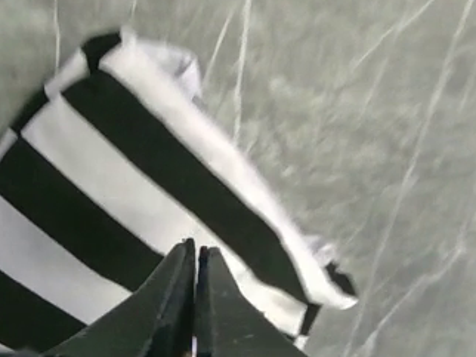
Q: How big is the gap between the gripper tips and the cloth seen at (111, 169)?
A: 74 mm, roughly.
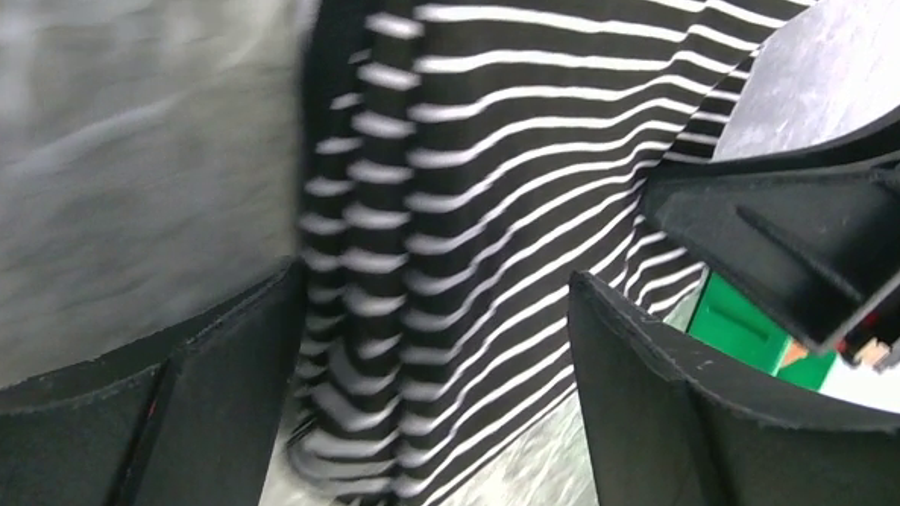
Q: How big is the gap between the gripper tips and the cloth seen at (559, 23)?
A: 72 mm, roughly.
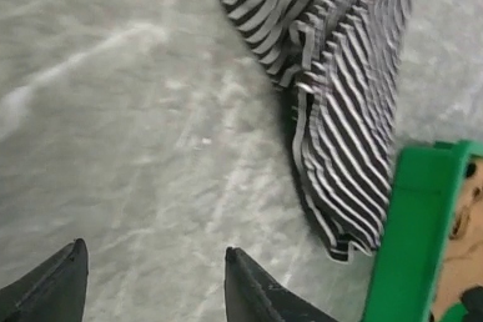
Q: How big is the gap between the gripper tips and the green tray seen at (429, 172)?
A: 376 mm, roughly.
